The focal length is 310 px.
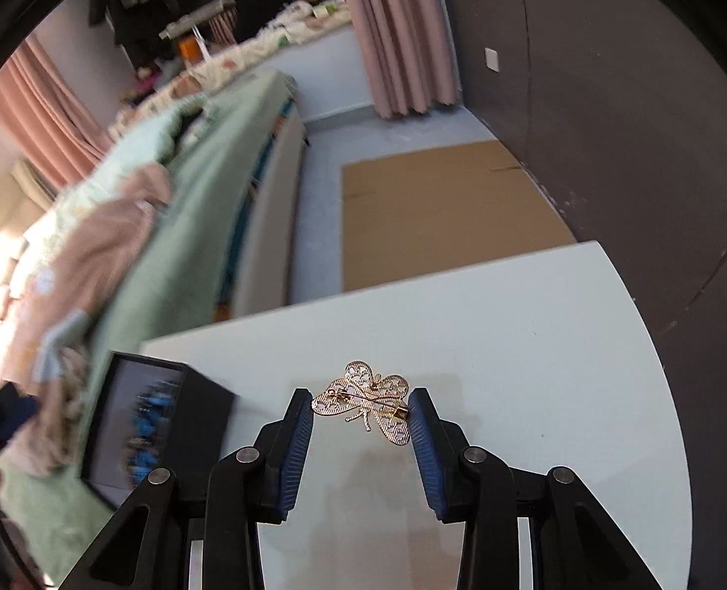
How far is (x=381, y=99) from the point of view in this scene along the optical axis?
121.6 cm

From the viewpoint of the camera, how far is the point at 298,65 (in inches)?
45.49

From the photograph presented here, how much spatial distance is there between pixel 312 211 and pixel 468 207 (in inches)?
21.14

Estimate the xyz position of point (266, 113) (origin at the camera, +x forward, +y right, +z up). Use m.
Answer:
(0.835, -0.309, 0.602)

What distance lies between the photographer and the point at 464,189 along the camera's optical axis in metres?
0.932

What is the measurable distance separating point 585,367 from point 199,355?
297 mm

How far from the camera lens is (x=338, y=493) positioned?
0.493ft

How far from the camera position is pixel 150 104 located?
1125mm

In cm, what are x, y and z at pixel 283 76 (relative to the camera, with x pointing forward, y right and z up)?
(107.9, -35.0, 99.2)

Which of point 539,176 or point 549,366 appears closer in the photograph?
point 549,366

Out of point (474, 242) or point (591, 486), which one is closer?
point (591, 486)

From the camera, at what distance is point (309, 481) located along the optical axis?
0.518 feet

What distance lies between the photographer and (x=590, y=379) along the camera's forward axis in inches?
5.70

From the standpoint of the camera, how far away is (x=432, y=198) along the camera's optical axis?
3.092ft

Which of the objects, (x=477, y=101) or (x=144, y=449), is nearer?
(x=144, y=449)

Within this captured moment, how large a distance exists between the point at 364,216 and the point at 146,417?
2.924 ft

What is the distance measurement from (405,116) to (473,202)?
2.667 feet

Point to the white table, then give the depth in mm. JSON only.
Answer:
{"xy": [527, 357], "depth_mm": 167}
